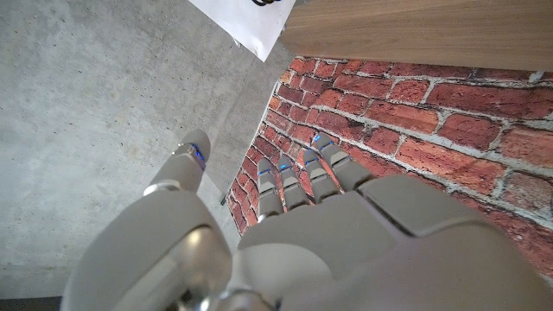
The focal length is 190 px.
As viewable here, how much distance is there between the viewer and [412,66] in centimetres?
50.8

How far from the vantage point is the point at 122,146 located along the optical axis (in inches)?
30.66

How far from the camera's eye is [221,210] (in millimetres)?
1162

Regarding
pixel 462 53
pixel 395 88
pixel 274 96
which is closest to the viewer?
pixel 462 53

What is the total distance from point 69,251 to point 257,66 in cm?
116.5

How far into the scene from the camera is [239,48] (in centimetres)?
82.5

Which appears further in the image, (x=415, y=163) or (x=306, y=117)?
(x=306, y=117)

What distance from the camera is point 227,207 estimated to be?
3.824 ft

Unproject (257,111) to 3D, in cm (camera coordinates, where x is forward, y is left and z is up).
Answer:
(100.5, 7.5, 23.5)

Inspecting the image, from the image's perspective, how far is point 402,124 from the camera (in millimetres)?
479

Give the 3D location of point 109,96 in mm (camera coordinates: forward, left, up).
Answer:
(690, 587, 213)

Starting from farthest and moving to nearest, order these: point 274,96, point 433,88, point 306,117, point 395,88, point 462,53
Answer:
1. point 274,96
2. point 306,117
3. point 395,88
4. point 433,88
5. point 462,53

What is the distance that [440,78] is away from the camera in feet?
1.471

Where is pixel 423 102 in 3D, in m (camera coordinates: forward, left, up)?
(0.459, -0.364, 0.128)

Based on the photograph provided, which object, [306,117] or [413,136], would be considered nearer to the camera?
[413,136]

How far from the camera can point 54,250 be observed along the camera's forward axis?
33.07 inches

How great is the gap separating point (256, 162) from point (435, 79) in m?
0.735

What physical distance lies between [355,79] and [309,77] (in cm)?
27.1

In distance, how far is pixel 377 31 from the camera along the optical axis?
1.563ft

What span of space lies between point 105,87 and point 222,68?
423 mm

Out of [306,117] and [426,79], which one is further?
[306,117]

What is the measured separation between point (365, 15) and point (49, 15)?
2.848 feet

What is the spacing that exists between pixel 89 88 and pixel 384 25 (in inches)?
36.07
